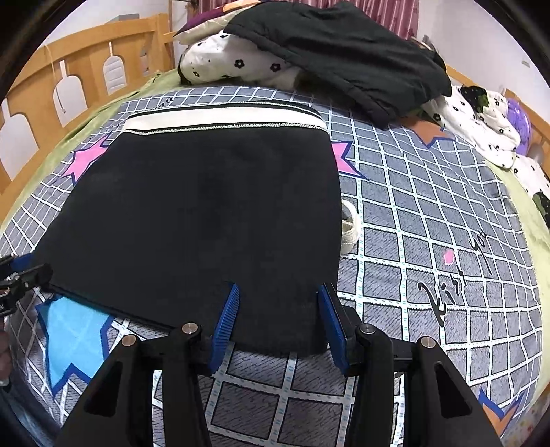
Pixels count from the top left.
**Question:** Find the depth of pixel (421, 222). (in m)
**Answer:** 0.207 m.

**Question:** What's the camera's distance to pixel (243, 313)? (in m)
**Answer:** 0.120 m.

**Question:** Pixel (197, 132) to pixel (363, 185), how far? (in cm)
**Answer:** 20.4 cm.

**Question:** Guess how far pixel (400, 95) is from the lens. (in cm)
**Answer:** 30.2 cm.

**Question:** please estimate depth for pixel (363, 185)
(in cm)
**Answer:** 23.7 cm.

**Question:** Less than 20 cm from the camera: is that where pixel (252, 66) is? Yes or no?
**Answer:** No.

